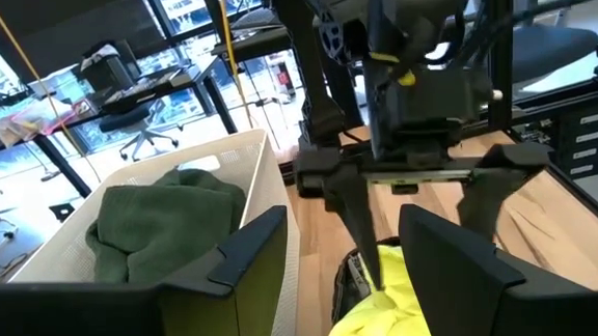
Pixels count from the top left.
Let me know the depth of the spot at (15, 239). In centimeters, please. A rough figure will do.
313
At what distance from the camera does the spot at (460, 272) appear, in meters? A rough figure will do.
0.07
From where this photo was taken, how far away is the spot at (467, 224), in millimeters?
261
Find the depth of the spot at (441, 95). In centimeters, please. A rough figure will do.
21
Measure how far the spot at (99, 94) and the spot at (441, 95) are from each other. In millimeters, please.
2678
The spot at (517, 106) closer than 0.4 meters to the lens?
No.
